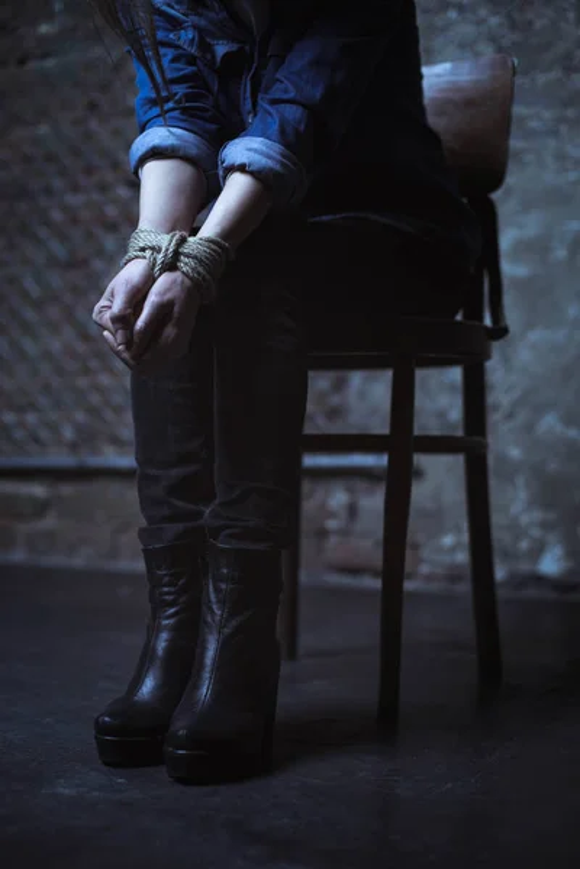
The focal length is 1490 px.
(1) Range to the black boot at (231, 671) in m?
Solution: 1.6m.
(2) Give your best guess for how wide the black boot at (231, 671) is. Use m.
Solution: 0.1m.
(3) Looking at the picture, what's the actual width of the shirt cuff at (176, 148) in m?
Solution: 0.1m.
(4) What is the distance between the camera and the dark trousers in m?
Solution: 1.6m.
